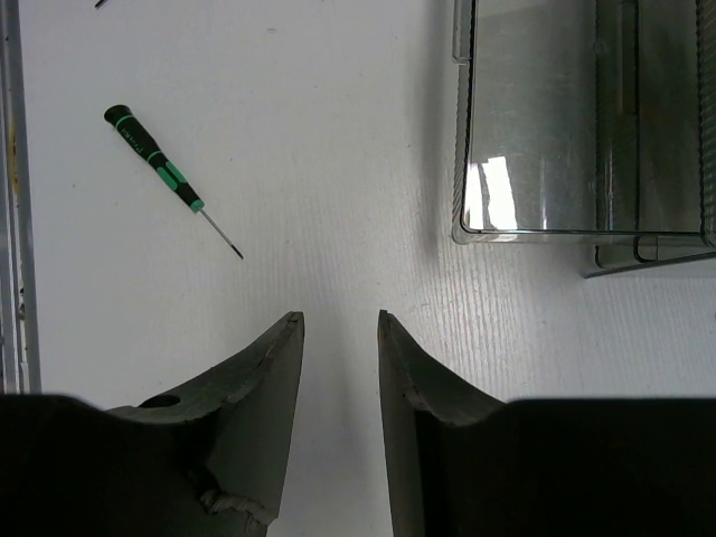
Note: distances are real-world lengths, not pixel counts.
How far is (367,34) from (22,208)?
0.296m

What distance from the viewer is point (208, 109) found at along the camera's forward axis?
12.99 inches

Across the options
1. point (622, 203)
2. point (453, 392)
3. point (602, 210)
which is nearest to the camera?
point (453, 392)

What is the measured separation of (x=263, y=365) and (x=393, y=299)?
0.216 metres

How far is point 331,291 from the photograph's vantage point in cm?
31.1

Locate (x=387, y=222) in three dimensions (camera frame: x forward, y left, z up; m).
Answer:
(0.312, -0.021, 0.038)

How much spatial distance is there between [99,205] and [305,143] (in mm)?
165

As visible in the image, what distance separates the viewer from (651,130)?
0.238 m

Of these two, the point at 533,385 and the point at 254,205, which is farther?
the point at 254,205

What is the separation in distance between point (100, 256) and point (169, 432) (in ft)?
1.093

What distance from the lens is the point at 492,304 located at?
0.987ft

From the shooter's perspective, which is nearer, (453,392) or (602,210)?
(453,392)

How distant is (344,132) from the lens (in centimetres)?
32.0

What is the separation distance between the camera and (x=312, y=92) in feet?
1.063

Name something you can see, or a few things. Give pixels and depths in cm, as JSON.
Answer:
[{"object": "pulled-out drawer", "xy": [582, 123], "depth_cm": 30.5}]

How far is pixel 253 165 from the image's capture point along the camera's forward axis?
0.323 meters

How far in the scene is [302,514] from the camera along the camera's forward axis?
0.984ft

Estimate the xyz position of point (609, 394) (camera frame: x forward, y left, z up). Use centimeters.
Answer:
(29.0, -16.8, -8.0)
